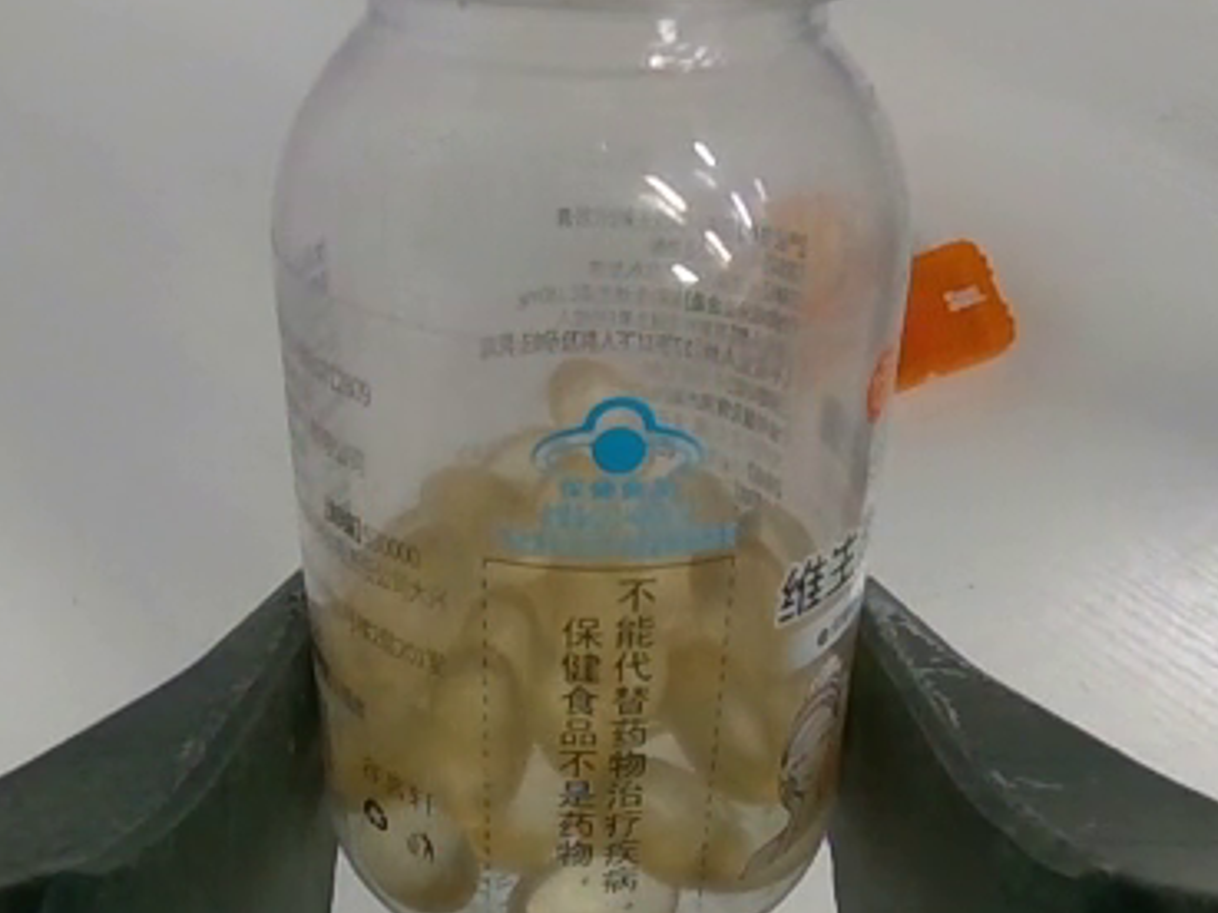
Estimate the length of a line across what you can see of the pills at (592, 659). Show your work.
Physical size ≈ 4.1 cm
Endpoints: (329, 700), (783, 631)
Apparent size = √((783 − 329)² + (700 − 631)²) = 459 px
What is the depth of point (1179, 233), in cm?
44.3
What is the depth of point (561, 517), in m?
0.093
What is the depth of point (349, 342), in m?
0.094
